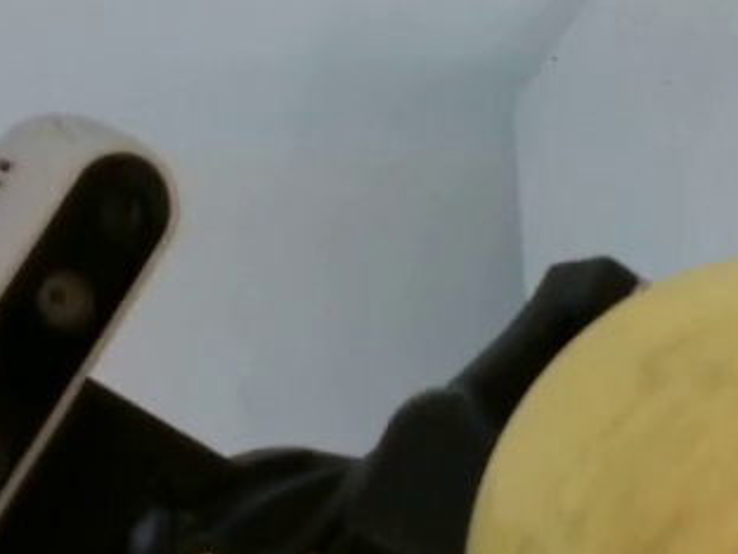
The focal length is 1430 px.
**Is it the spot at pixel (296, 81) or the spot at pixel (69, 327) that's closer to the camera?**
the spot at pixel (69, 327)

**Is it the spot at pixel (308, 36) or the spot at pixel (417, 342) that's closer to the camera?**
the spot at pixel (308, 36)

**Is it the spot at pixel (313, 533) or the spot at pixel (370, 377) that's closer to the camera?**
the spot at pixel (313, 533)

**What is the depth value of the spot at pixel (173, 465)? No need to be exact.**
24 cm

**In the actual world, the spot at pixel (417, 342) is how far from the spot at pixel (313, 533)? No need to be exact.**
135 cm

